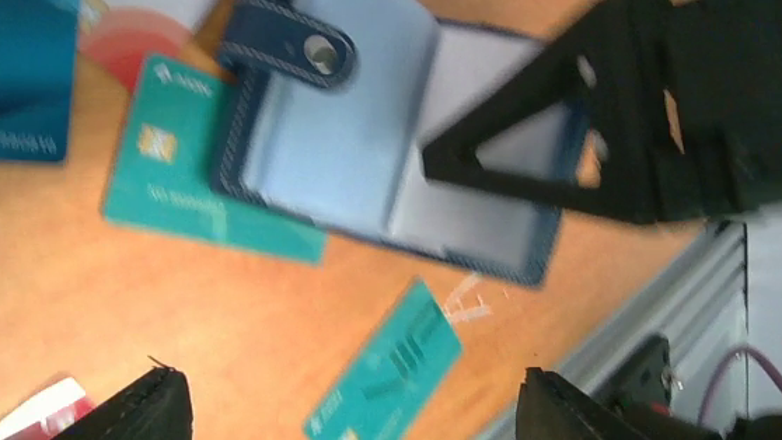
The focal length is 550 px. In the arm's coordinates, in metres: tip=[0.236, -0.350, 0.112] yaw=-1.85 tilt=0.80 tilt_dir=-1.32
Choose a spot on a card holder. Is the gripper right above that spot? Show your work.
Card holder: pixel (349, 70)
Going straight down, the gripper lands at: (138, 290)
Error right in the picture ≈ 0.057 m
Error up in the picture ≈ 0.070 m
Picture right, in the arm's axes = (cos(yaw), sin(yaw)) = (cos(-1.85), sin(-1.85)) = (-0.276, -0.961)
Picture up, in the arm's axes = (-sin(yaw), cos(yaw)) = (0.961, -0.276)
Move = error right · picture right + error up · picture up = 0.057 · (-0.276, -0.961) + 0.070 · (0.961, -0.276) = (0.052, -0.074) m
New position = tip + move = (0.236, -0.350) + (0.052, -0.074) = (0.288, -0.424) m
Length of the move = √(0.052² + (-0.074)²) = 0.090 m
Lined up (within 0.02 m)? 0.090 ≥ 0.02, so no
